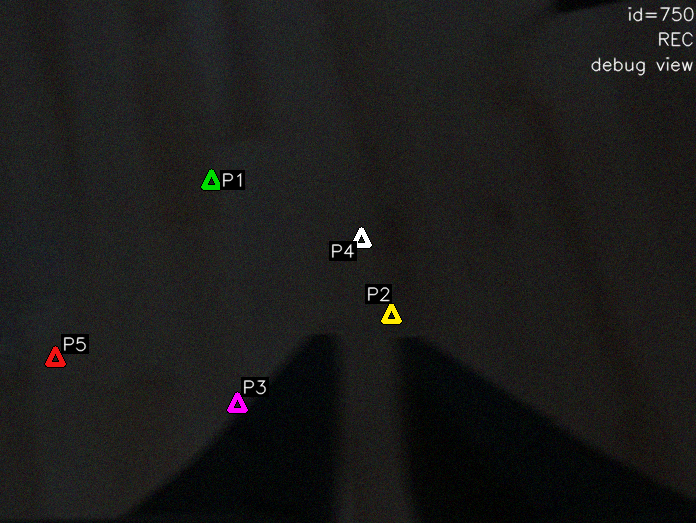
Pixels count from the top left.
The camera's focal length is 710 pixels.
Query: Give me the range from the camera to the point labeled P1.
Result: It's 456 mm away.
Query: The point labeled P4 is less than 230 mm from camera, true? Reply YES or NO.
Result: NO
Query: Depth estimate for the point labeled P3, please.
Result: That's 422 mm.
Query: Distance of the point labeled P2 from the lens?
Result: Its depth is about 433 mm.
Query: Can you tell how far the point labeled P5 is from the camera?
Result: It's 430 mm away.
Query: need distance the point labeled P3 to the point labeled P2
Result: About 107 mm, straight-line.
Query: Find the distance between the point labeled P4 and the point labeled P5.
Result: My estimate is 204 mm.
